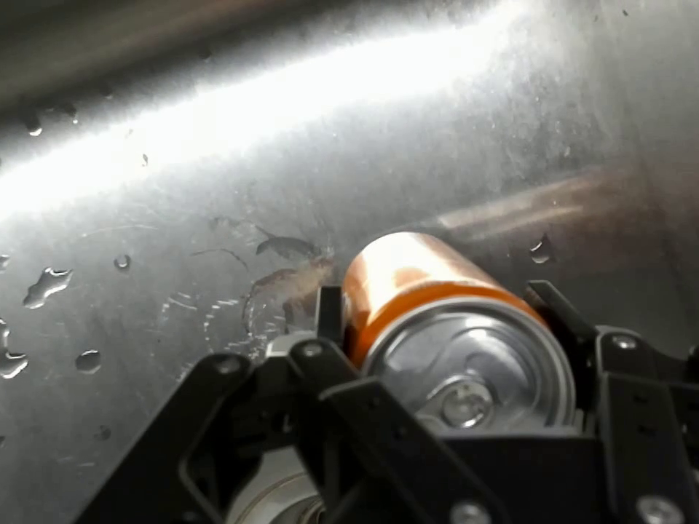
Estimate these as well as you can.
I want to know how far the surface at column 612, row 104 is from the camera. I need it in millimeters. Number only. 212
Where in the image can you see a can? column 434, row 291
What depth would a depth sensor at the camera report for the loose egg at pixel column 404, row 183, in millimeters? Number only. not in the image
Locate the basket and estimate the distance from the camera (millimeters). can't see any basket
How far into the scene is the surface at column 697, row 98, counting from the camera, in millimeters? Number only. 210
